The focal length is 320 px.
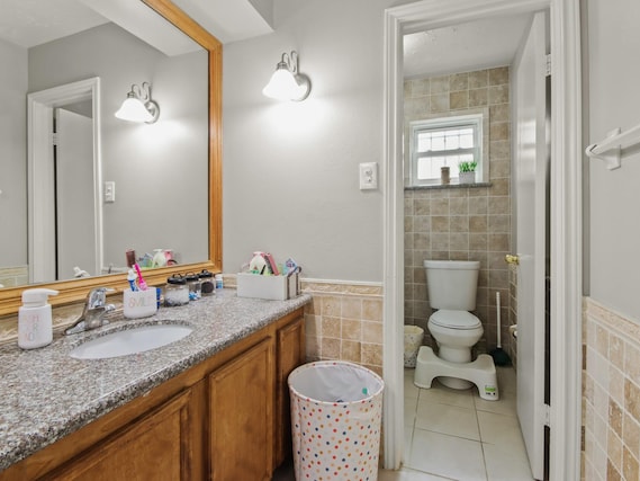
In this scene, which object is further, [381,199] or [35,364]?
[381,199]

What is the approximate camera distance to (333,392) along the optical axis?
4.86ft

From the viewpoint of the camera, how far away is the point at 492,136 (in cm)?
261

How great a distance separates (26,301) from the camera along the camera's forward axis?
0.86 metres

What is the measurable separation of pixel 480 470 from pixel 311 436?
0.88 metres

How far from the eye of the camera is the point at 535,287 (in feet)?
4.66

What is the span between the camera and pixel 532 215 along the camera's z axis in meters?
1.51

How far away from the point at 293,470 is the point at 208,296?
871mm

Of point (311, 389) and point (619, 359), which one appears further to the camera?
point (311, 389)

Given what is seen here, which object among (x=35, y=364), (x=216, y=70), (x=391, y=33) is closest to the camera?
(x=35, y=364)

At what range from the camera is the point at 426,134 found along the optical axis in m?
2.91

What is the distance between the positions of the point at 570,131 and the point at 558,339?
2.64 feet

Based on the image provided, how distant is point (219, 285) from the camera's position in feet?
5.58

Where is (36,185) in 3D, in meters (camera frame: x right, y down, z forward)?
(-0.92, -0.18, 1.03)

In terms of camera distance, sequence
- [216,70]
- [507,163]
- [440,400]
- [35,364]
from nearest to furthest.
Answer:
[35,364], [216,70], [440,400], [507,163]

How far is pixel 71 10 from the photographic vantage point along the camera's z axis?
112 cm

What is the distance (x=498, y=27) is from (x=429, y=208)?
4.28ft

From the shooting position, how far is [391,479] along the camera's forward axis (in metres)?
1.44

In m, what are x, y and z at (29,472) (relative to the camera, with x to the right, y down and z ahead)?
(-0.47, 0.37, 0.51)

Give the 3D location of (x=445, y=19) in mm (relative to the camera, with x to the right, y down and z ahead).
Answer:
(544, -955, 1409)

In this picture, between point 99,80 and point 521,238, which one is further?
point 521,238

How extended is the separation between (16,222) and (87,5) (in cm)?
83

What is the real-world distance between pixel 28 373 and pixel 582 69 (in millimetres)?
1959
